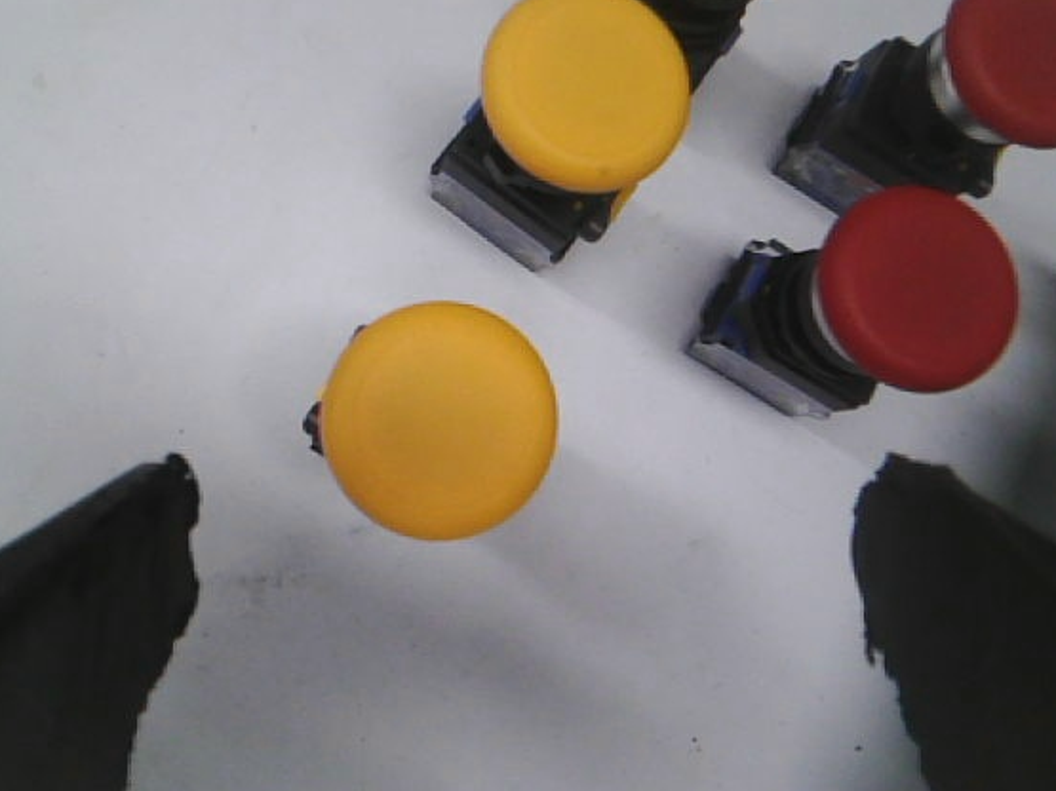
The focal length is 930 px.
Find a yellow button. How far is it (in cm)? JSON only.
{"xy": [440, 396], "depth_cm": 15.0}
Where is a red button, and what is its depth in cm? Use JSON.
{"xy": [918, 278], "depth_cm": 17.1}
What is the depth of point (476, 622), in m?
0.217
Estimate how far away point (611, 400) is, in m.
0.233
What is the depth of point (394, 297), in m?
0.226
